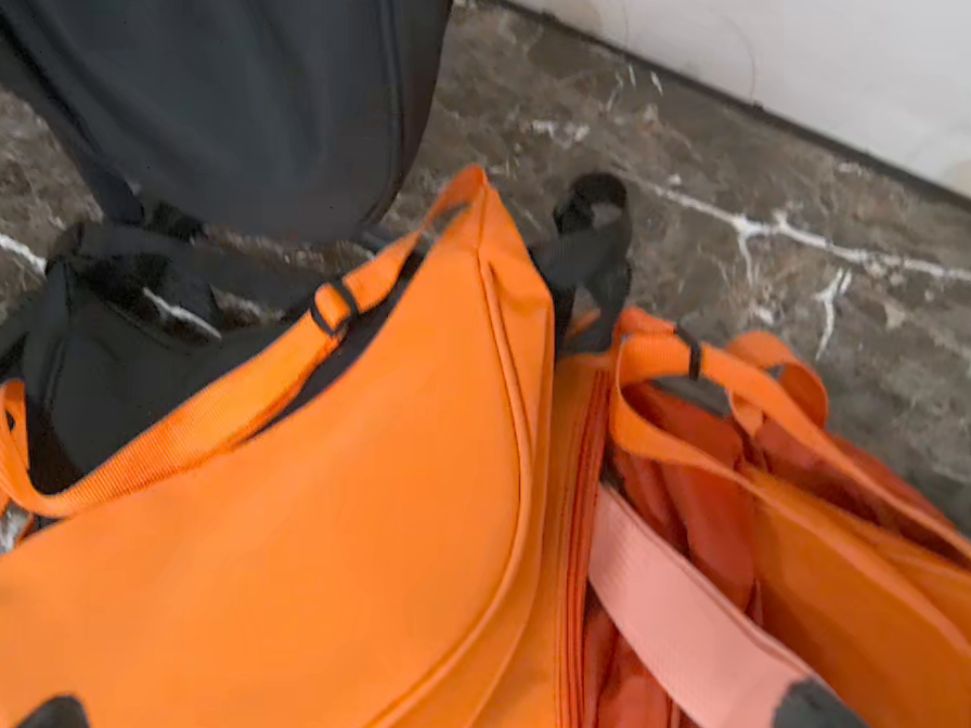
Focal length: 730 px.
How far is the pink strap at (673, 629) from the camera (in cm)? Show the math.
Real size ≈ 4.0 cm
Opposite edges: (644, 662), (714, 585)
Size in the image = √((714 − 644)² + (662 − 585)²) = 104 px
Distance = focal length × real size ÷ size in the image = 730 × 4.0 ÷ 104 = 28.1 cm
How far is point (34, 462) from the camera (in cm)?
36.6
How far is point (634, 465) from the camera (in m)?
0.330
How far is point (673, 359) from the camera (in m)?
0.350
